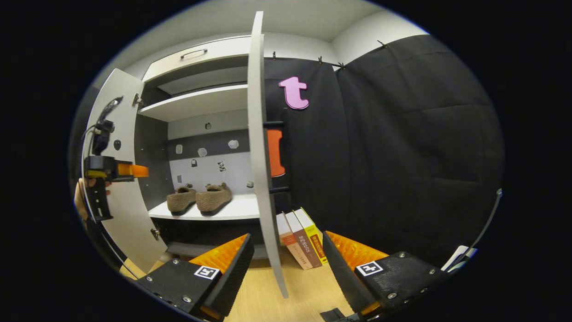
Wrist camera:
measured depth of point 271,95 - 899 mm
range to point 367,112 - 836 mm
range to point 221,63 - 431 mm
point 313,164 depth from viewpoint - 930 mm
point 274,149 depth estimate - 866 mm
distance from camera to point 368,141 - 859 mm
